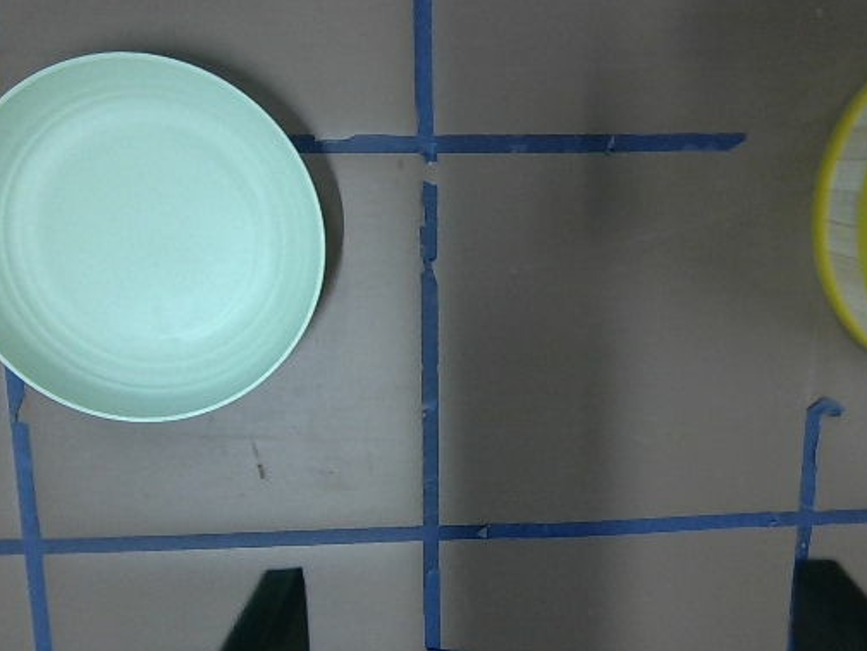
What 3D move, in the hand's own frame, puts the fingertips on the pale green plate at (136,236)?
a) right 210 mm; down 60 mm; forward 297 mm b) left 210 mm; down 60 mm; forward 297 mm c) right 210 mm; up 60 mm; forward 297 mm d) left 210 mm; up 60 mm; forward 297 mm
d
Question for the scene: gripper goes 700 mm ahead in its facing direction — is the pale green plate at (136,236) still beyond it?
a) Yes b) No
b
